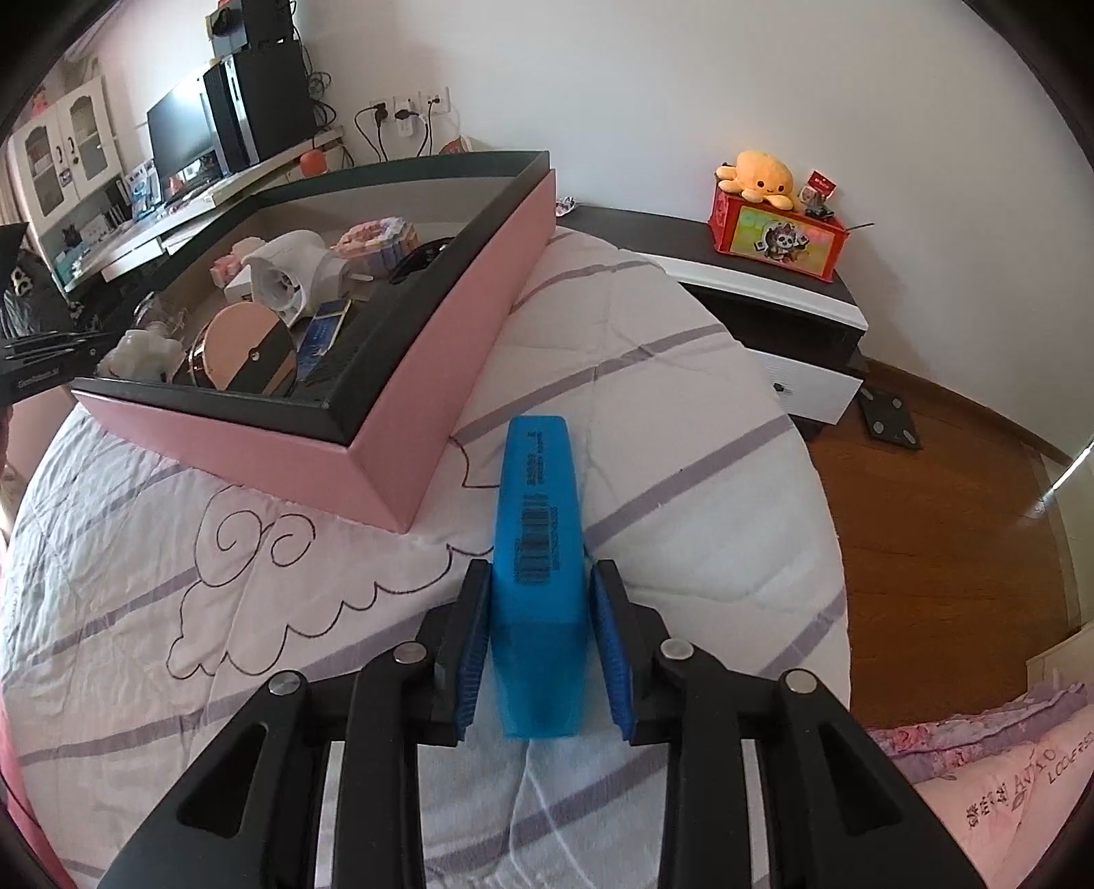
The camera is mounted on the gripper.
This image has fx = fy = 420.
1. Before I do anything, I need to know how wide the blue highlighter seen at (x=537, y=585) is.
roughly 2.4 centimeters
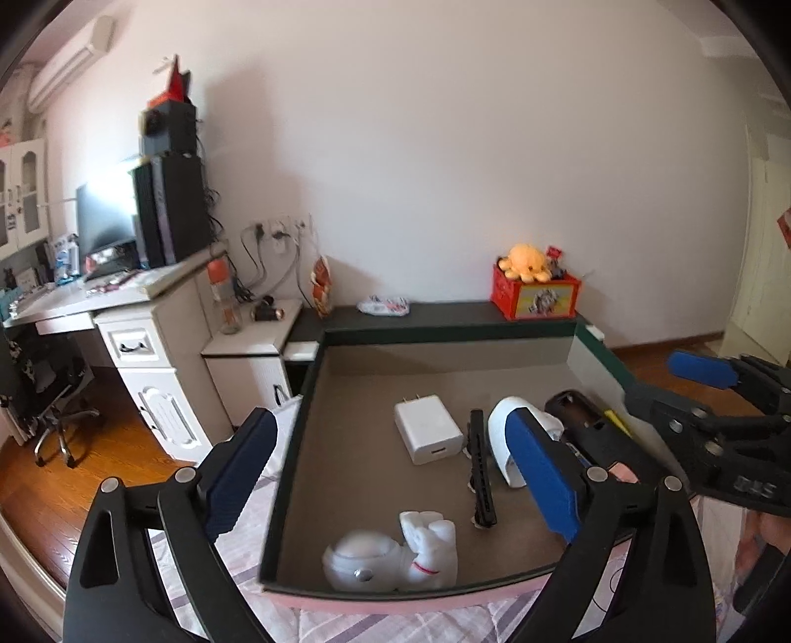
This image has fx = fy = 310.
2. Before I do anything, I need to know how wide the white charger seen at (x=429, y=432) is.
roughly 4.1 centimeters
